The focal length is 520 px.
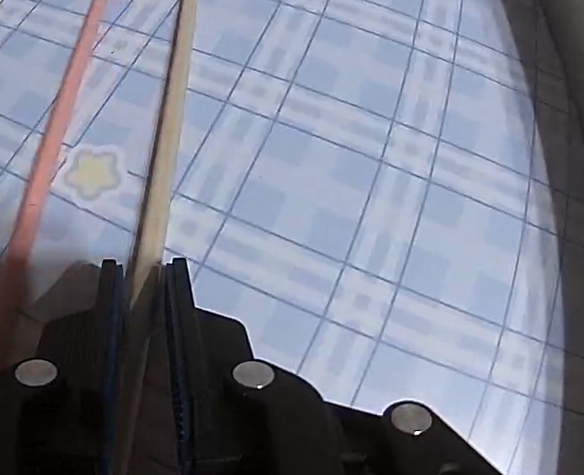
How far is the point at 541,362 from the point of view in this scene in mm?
137

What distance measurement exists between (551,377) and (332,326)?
0.07 metres

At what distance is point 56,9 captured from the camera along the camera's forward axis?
0.538 feet

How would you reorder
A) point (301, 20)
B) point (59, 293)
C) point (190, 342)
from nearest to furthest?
point (190, 342) < point (59, 293) < point (301, 20)

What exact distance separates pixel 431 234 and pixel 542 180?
0.05 m

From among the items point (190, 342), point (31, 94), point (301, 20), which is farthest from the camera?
point (301, 20)

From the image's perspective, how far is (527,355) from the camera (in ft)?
0.45

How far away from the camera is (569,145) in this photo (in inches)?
6.57

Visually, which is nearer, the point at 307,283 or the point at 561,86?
the point at 307,283

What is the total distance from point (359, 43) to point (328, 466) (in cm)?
14.4

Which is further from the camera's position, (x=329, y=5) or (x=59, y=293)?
(x=329, y=5)

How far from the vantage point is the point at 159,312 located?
0.424 ft

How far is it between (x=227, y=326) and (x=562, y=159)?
0.434 feet

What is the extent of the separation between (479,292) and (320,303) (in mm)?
47

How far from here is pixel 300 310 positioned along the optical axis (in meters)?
0.14

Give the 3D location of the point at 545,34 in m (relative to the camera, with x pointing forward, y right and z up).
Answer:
(0.187, 0.112, 0.075)

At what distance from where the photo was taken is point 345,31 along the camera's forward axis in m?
0.17

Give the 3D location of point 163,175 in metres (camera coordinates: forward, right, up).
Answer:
(0.143, -0.037, 0.018)

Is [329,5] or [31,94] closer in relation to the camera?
[31,94]

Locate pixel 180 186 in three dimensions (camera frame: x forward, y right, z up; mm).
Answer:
(143, -31, 14)

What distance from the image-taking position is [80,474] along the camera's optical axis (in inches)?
2.68

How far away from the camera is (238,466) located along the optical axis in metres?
0.07
